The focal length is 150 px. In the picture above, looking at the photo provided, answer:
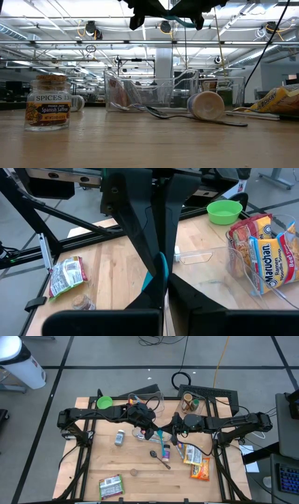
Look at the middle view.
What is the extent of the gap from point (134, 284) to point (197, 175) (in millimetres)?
356

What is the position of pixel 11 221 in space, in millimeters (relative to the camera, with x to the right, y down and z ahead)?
(-3072, -683, 3276)

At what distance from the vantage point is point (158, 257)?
0.115m

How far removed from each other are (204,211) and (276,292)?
39.1 centimetres

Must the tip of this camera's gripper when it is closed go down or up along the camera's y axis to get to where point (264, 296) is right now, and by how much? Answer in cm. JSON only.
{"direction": "down", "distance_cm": 8.0}

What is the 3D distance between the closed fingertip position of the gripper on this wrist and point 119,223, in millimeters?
69

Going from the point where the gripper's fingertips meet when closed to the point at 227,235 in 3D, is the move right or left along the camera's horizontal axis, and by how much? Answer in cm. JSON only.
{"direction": "right", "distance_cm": 16.9}

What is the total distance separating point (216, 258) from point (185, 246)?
0.355 feet

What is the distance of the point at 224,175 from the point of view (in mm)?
135

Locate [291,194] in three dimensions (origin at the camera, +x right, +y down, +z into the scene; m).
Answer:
(1.950, -0.811, 2.063)

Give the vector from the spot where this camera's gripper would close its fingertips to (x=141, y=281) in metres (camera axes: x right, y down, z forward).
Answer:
(-0.038, 0.065, 0.329)

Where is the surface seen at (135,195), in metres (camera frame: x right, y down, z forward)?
(-0.011, -0.041, 0.108)

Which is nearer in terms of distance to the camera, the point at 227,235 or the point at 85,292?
the point at 227,235

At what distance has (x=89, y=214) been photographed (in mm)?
2792

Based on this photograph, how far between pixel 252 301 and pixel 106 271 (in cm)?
41.1

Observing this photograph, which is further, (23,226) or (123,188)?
(23,226)

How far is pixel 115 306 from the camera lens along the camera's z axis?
39.3cm

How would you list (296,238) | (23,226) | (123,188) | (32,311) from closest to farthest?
(123,188) → (296,238) → (32,311) → (23,226)

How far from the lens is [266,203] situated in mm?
2027

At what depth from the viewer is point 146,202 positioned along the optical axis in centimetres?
11.3

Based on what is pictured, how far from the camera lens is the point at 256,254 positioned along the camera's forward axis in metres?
0.312

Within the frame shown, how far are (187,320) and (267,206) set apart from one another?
2.519m

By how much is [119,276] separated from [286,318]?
1.493ft

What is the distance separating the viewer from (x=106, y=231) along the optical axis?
0.604 metres

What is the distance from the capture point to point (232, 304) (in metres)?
0.336

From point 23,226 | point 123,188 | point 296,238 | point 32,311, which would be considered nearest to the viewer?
point 123,188

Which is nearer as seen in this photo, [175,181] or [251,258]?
[175,181]
